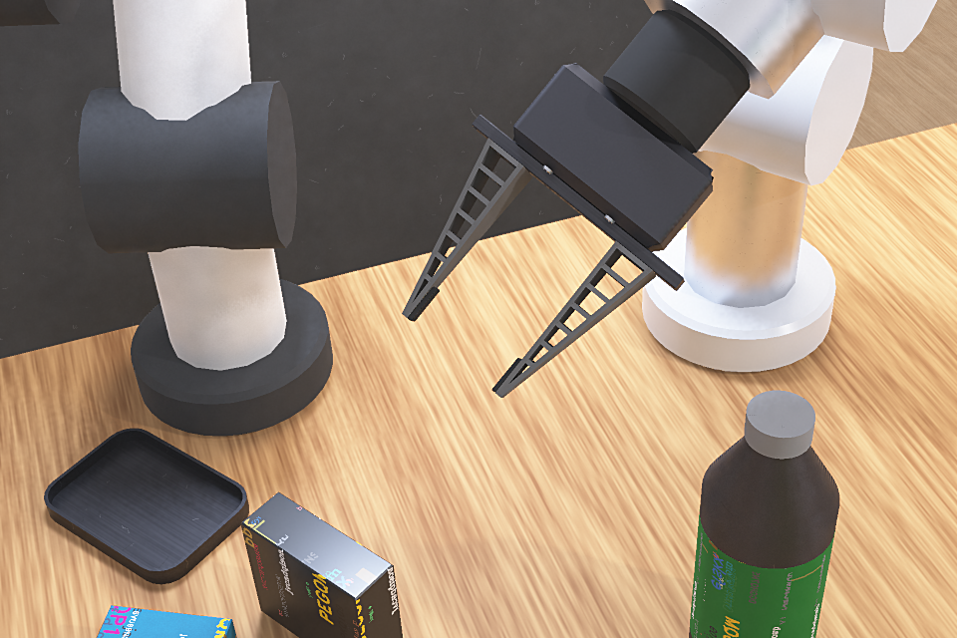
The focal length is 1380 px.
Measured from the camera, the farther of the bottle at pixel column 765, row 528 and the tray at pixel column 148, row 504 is the tray.
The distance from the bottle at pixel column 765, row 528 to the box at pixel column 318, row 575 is 21.6 cm.
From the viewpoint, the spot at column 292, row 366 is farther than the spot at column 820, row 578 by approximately 19.7 cm.
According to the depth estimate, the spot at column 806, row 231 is 98.2 cm from the camera.
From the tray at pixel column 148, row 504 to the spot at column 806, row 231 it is 49.2 cm.
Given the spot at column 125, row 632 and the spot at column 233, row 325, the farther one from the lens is the spot at column 233, row 325.
